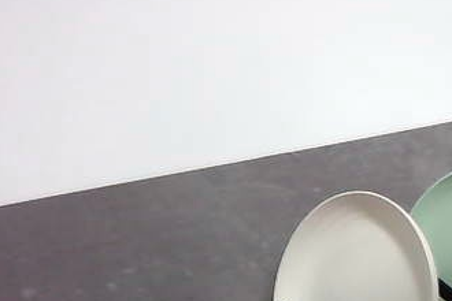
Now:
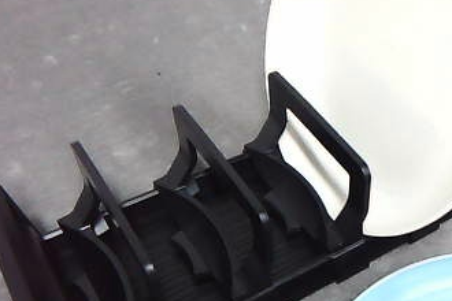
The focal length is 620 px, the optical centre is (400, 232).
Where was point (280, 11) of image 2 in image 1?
[287, 263]
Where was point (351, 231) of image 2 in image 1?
out of view
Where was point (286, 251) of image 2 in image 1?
out of view
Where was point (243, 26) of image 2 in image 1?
[251, 264]
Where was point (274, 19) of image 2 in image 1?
[282, 268]
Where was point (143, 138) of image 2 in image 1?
out of view
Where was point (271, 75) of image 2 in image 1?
out of view
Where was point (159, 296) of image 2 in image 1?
out of view
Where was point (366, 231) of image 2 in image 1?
out of view
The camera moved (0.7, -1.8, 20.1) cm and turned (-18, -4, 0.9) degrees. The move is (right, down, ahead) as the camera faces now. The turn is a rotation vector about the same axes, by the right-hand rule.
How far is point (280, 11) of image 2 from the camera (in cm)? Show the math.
In image 1: (287, 263)
Lens distortion: small
Corrected for the turn = (287, 263) rotated by (18, 4, -0.9) degrees = (327, 66)
Shift in y = 66 − 11 = 55 px
Pixels from centre = 66 − 232 = -166 px
Depth = (focal length × move down − pixels from centre × move ahead) ÷ shift = (620 × (-1.8) − (-166) × 20.1) ÷ 55 = (-1116 − (-3336.6)) ÷ 55 = 2220.6 ÷ 55 = 40.4 cm
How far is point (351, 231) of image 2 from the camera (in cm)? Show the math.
In image 1: out of view, so can't triangulate
Depth by eye ≈ 35.8 cm
